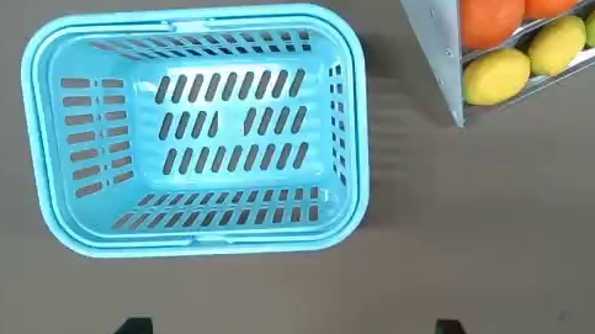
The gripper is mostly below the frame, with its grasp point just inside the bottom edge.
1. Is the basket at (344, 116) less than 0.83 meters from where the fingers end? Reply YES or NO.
YES
